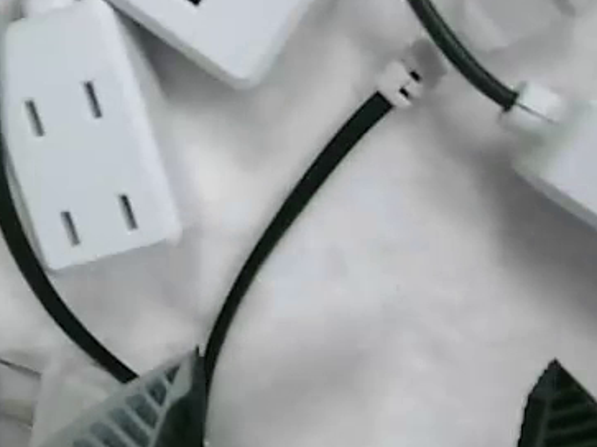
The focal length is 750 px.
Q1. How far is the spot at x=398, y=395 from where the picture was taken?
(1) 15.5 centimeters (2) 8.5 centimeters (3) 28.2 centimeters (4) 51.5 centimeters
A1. (1)

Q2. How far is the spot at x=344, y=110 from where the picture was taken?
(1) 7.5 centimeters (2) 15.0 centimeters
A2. (2)

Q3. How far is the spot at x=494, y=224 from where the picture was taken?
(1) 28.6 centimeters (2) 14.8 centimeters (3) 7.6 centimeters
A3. (2)

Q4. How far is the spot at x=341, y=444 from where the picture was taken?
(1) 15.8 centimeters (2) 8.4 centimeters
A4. (1)

